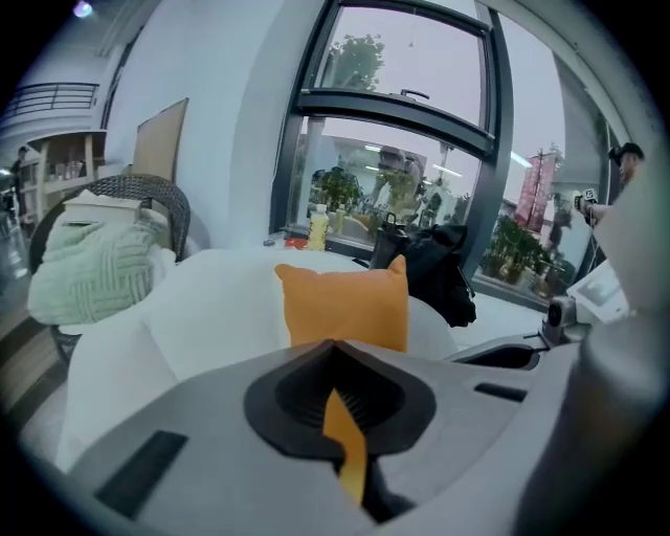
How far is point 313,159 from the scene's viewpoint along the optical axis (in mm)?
691

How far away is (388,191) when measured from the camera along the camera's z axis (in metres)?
0.679

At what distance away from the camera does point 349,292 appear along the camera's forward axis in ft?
0.563

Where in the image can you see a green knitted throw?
[94,267]

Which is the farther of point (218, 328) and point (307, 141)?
point (307, 141)

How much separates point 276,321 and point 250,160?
1.700 feet

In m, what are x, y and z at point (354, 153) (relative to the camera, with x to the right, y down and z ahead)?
(0.094, -0.521, 0.642)

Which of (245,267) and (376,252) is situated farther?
(376,252)

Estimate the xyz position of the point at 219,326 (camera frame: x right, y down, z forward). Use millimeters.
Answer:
(-184, 98, 212)

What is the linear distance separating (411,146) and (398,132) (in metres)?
0.086

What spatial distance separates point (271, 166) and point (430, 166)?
69.5 cm

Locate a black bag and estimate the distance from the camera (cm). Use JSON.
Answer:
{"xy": [424, 267], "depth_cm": 37.5}

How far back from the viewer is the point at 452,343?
30.0 cm

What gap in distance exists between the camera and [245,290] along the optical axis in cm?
25.2

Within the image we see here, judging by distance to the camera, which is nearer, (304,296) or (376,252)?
(304,296)

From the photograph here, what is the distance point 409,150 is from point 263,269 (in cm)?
76.6

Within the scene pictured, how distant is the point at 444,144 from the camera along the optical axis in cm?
52.1

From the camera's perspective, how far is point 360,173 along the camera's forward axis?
0.674m

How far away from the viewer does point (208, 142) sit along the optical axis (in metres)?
0.355
